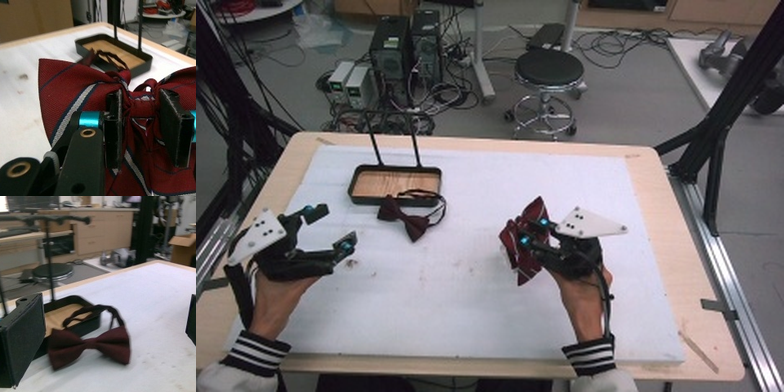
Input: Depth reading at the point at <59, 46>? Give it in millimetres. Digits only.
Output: 516
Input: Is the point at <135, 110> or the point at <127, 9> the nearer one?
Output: point at <135, 110>
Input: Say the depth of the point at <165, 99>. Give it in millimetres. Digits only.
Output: 82
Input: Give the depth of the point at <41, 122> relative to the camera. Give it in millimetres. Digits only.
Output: 294
